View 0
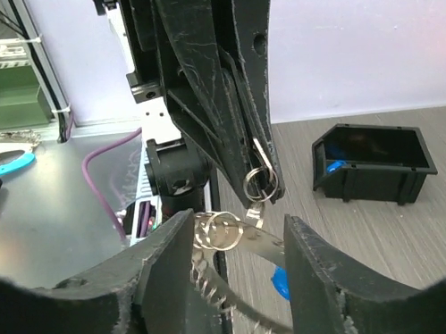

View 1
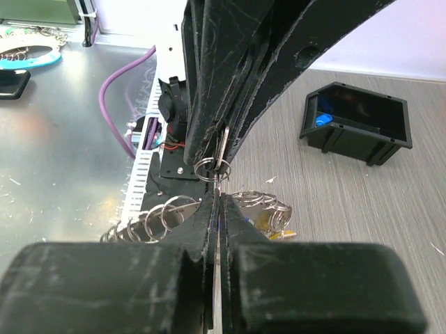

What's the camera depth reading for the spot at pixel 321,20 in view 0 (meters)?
approx. 0.697 m
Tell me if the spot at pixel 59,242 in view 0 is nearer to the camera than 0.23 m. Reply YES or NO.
NO
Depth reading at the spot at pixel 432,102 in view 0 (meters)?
approx. 0.838 m
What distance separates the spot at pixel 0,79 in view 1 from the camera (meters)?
approx. 0.533 m
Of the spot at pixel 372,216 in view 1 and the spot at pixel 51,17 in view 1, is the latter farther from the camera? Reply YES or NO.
YES
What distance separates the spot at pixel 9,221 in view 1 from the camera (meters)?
approx. 0.402 m
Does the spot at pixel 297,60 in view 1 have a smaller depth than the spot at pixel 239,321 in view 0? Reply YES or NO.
YES
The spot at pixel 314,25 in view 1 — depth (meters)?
approx. 0.086 m
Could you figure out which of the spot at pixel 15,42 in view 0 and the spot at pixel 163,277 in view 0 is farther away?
the spot at pixel 15,42 in view 0
